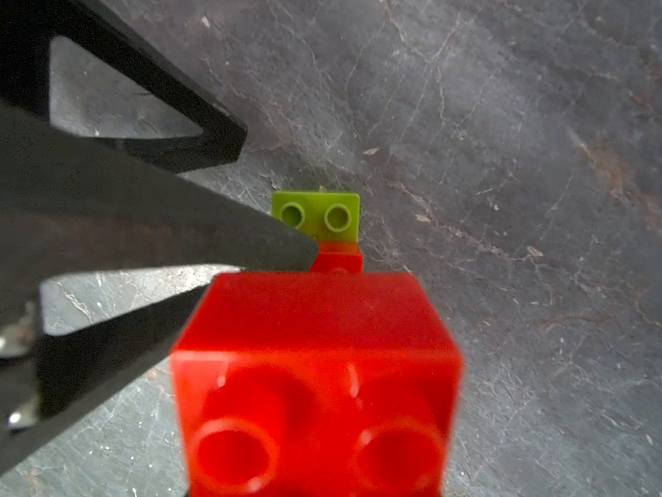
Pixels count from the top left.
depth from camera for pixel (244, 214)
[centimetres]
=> around 7.1 cm
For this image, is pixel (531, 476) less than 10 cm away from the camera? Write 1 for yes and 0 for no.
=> 0
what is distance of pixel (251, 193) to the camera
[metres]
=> around 0.138 m
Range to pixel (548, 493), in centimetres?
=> around 16.3 cm
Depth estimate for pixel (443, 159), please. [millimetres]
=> around 136 mm
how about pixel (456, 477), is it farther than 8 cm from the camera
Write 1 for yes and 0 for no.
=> 1
